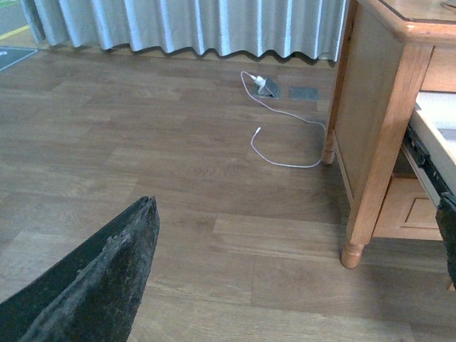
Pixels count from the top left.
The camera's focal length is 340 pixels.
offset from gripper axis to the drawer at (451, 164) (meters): right by 0.212, down by 0.146
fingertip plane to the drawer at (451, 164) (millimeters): 245
